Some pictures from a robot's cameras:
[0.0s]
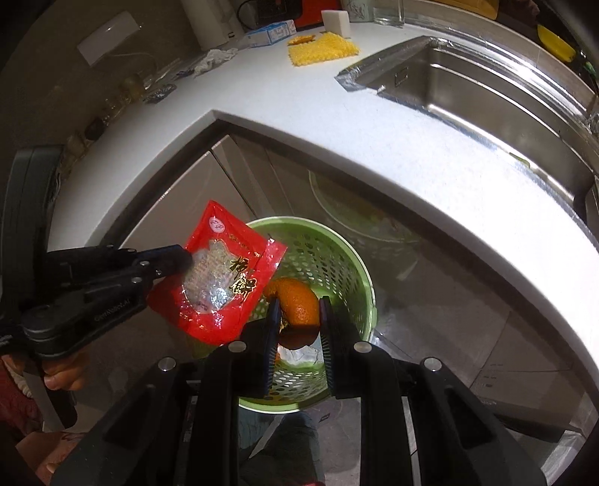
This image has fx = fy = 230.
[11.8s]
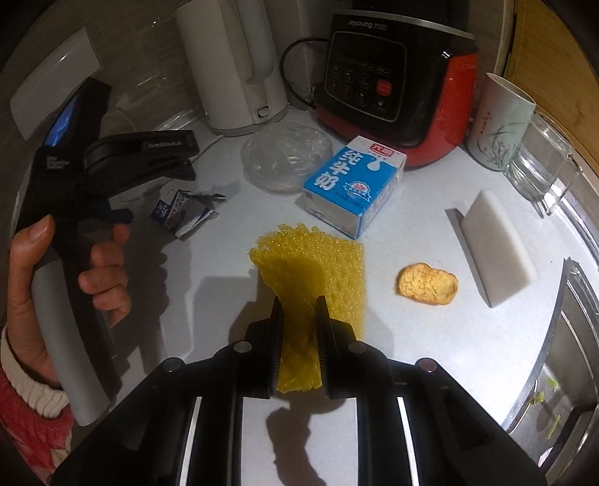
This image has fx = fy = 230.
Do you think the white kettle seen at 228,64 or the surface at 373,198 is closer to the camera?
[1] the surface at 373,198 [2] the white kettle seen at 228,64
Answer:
1
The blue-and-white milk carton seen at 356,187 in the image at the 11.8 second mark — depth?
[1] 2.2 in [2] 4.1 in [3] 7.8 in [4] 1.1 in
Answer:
3
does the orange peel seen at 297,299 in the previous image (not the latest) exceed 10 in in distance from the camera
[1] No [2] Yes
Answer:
1
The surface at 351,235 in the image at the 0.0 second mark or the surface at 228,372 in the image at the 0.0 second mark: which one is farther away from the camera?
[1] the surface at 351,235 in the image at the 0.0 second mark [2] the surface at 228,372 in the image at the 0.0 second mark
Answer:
1
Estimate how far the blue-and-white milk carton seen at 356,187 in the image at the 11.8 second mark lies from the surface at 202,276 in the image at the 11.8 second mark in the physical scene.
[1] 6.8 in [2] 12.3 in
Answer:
1
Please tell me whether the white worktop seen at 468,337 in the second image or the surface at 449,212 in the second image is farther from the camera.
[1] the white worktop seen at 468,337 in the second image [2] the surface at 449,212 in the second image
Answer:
2
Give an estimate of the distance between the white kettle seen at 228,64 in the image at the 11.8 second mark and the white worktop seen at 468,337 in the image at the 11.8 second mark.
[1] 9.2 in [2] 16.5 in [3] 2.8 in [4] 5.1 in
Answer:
2
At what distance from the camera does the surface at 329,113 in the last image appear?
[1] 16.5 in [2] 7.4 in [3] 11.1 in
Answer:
3
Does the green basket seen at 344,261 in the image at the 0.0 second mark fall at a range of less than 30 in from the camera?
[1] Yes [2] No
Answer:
1
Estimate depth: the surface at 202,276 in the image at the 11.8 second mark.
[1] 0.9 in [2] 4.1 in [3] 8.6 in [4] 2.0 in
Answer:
3
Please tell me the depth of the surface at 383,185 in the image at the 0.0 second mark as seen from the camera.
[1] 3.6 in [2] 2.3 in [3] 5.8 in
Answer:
3
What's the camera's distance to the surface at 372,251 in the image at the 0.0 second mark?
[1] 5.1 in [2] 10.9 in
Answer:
2
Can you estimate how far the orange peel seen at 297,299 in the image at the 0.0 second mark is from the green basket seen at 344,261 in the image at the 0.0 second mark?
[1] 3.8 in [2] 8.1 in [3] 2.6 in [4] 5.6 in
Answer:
2
